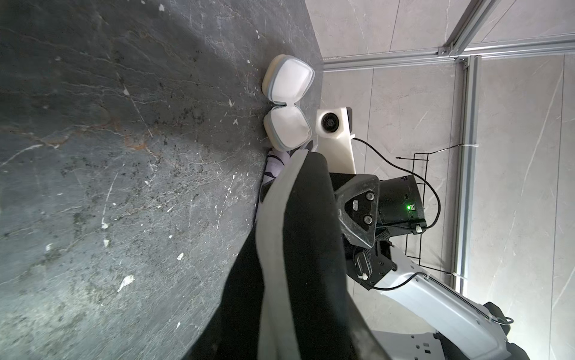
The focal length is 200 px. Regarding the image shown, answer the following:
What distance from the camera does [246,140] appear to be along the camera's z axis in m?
0.311

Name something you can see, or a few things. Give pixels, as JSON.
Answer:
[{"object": "black sleeve", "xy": [311, 249]}]

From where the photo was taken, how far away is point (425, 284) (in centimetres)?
29.3

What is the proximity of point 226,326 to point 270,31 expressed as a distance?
0.404m

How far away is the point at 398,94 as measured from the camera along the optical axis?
0.720 meters

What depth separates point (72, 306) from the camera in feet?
0.439

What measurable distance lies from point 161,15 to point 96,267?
0.195 m

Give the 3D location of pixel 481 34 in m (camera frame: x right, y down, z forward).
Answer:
(0.567, -0.376, 0.583)

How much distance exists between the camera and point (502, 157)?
606mm

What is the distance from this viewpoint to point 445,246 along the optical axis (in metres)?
0.640

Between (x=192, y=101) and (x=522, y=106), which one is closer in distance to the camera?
(x=192, y=101)

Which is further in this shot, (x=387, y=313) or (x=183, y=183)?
(x=387, y=313)

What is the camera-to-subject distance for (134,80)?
157 mm

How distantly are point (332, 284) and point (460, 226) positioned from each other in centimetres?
75.9

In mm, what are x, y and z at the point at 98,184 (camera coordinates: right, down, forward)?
(-133, 8, 142)

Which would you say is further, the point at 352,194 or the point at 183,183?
the point at 183,183

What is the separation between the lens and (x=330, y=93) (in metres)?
0.802

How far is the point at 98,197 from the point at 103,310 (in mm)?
82
